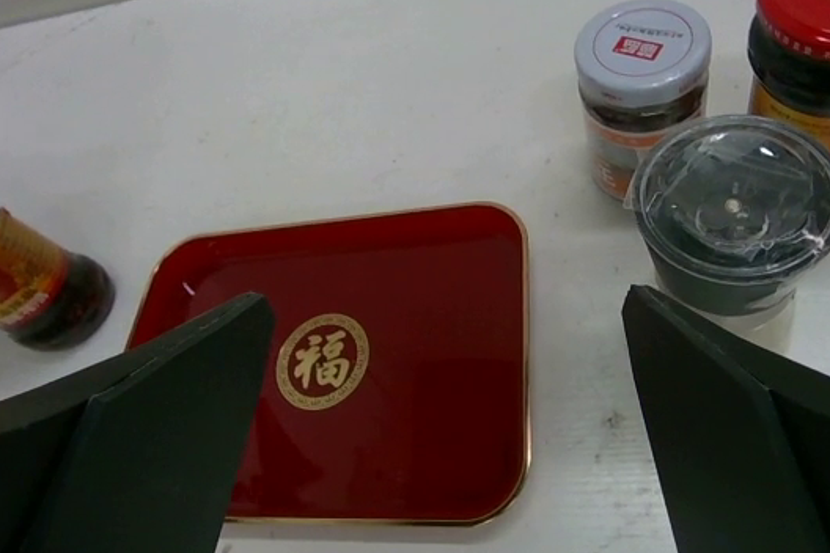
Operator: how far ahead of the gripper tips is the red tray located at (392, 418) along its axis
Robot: 4.5 cm
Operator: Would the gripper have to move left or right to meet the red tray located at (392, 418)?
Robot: left
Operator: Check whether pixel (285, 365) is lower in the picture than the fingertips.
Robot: yes
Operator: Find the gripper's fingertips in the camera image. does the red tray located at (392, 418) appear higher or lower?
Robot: lower
